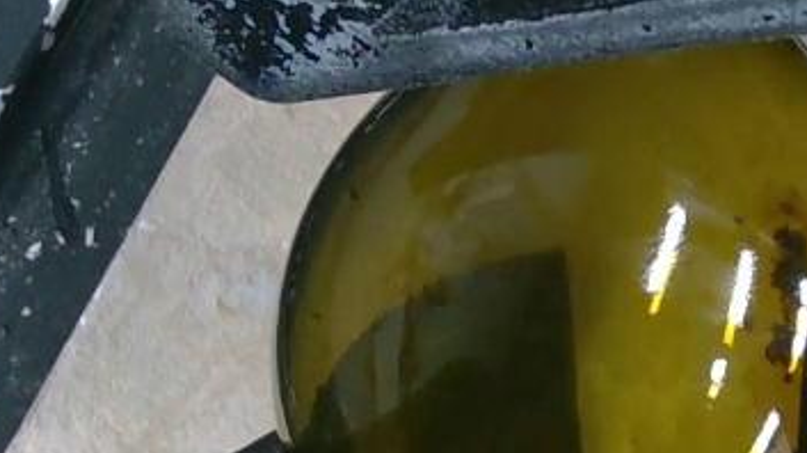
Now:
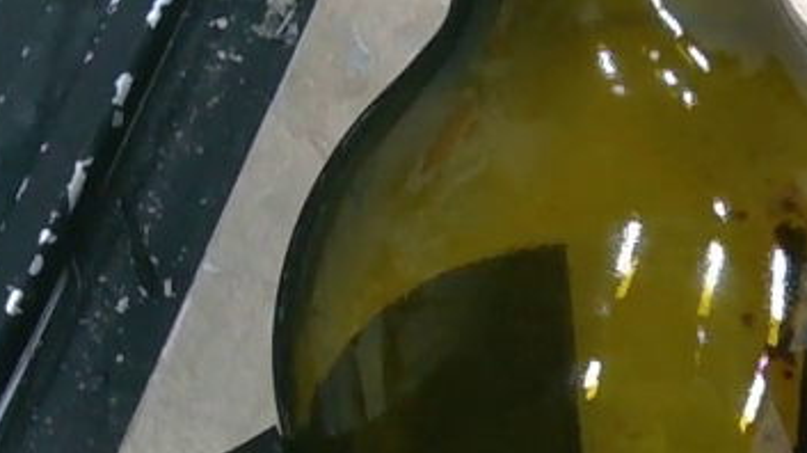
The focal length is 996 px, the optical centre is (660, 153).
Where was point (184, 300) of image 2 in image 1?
[111, 259]
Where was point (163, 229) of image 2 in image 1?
[89, 169]
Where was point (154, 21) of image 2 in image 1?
out of view
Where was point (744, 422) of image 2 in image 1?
moved
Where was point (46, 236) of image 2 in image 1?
out of view
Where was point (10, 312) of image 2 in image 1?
out of view
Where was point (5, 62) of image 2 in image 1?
out of view
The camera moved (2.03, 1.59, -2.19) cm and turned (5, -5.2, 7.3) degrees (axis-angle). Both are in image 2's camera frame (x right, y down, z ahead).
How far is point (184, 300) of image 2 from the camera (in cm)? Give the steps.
Same point in image 1: (111, 259)
Lens distortion: small
With the camera's turn undone = (111, 259) rotated by (-5, 5.2, -7.3) degrees = (238, 403)
Shift in y = 403 - 300 = 103 px
Pixels from centre = 403 - 153 = 250 px
Depth = (focal length · move down - pixels from centre · move ahead) / shift = (996 · 1.59 - 250 · (-2.19)) / 103 = (1583.64 - (-547.5)) / 103 = 2131.14 / 103 = 20.7 cm
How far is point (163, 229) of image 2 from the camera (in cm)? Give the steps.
Same point in image 1: (89, 169)
Lens distortion: small
With the camera's turn undone = (89, 169) rotated by (-5, 5.2, -7.3) degrees = (211, 318)
Shift in y = 318 - 229 = 89 px
Pixels from centre = 318 - 153 = 165 px
Depth = (focal length · move down - pixels from centre · move ahead) / shift = (996 · 1.59 - 165 · (-2.19)) / 89 = (1583.64 - (-361.35)) / 89 = 1944.99 / 89 = 21.9 cm
